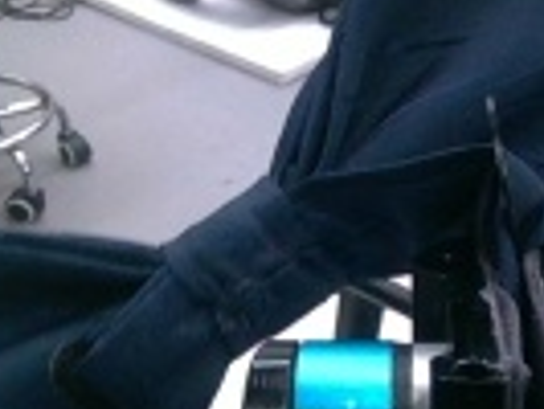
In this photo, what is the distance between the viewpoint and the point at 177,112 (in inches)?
76.32

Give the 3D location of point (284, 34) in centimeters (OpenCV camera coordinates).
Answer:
(3.8, -40.4, 219.1)

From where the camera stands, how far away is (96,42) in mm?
2251

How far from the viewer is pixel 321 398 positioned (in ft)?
0.278

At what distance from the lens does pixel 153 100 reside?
1.988m

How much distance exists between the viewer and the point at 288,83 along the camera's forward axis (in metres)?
2.035

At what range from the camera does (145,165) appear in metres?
1.763

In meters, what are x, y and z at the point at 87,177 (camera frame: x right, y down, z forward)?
(-0.333, -0.046, 1.733)

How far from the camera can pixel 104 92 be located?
79.91 inches

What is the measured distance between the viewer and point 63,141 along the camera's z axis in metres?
1.768

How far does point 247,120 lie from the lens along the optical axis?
1907 mm

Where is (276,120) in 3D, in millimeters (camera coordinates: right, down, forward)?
(15, -173, 1904)
